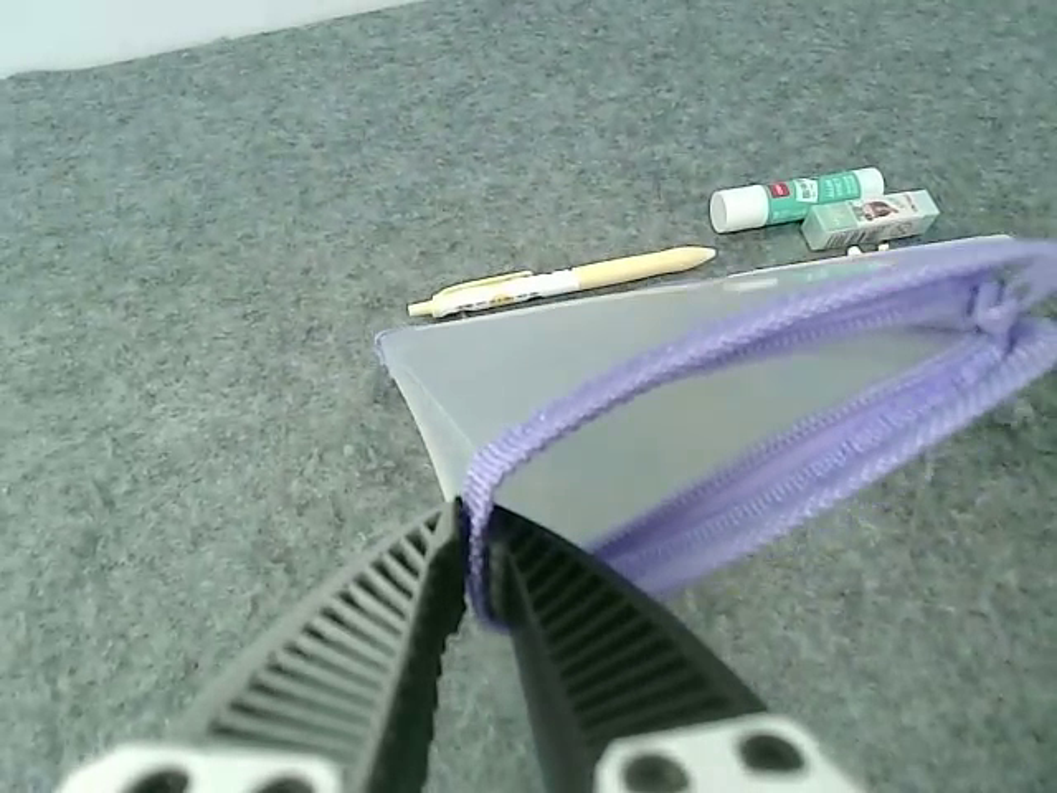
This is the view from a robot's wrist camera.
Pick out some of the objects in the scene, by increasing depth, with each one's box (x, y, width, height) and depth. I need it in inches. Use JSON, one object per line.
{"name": "yellow pen", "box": [408, 246, 307, 71], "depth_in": 13.1}
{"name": "small green box", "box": [801, 190, 139, 61], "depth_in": 13.8}
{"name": "glue stick", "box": [710, 167, 175, 66], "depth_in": 13.9}

